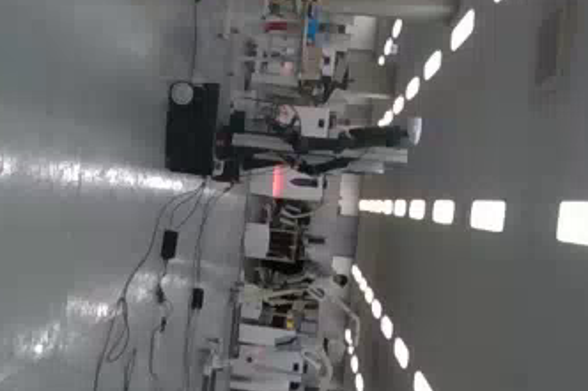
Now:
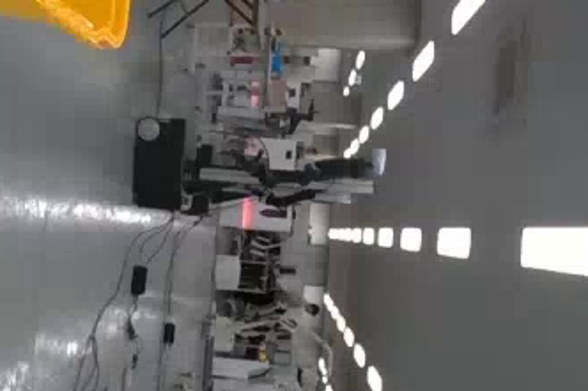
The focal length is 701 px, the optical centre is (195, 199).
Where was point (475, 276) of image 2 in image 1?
[508, 250]
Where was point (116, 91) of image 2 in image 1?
[150, 54]
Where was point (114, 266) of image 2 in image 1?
[145, 230]
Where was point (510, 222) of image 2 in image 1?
[548, 195]
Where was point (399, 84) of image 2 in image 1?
[436, 54]
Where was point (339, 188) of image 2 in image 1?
[373, 156]
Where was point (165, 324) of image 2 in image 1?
[194, 289]
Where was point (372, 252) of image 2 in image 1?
[403, 223]
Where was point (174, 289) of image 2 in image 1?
[203, 255]
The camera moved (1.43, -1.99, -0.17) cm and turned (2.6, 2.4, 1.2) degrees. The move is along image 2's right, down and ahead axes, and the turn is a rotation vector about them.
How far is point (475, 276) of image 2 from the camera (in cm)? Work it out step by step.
In image 1: (508, 250)
Lens distortion: small
With the camera's turn undone = (508, 250) rotated by (-2.6, -2.4, -1.2) degrees = (476, 275)
Parallax in x = 476 - 475 = 1 px, too small to triangulate
Depth ≈ 591.7 cm
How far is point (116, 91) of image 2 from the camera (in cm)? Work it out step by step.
In image 1: (150, 54)
Lens distortion: small
With the camera's turn undone = (150, 54) rotated by (-2.6, -2.4, -1.2) degrees = (118, 88)
Parallax in y = 88 - 91 = -3 px, too small to triangulate
Depth ≈ 402.6 cm
